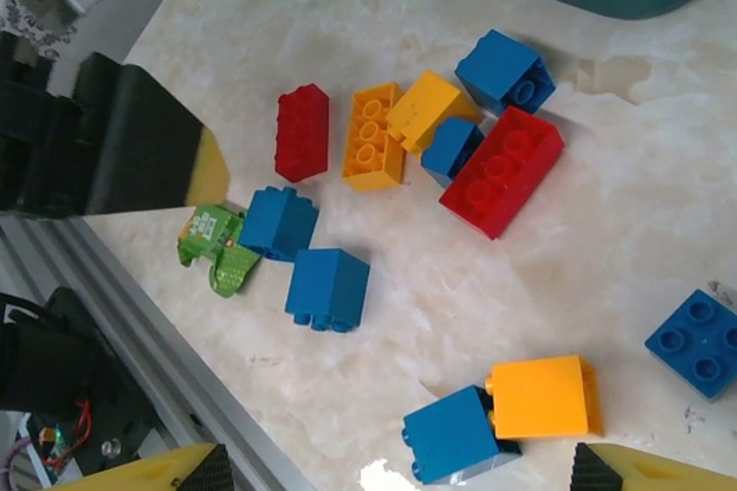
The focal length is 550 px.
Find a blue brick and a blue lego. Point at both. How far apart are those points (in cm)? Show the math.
Blue brick: at (503, 72), depth ≈ 28.7 cm
Blue lego: at (707, 343), depth ≈ 21.1 cm
Offset across the image ≈ 14.7 cm
Depth offset = 28.7 - 21.1 = 7.6 cm
Total distance = √(offset across the image² + depth offset²) = √(14.7² + 7.6²) = 16.5 cm
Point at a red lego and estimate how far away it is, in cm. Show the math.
Location: (521, 149)
Edge pixels: (467, 221), (542, 121)
Size in pixels = √((542 - 467)² + (221 - 121)²) = 125 px
Actual size ≈ 6.4 cm
Distance = focal length × actual size / size in pixels = 550 × 6.4 / 125 = 28.2 cm
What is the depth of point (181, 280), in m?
0.418
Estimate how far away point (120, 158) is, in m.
0.202
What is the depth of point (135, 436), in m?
0.380
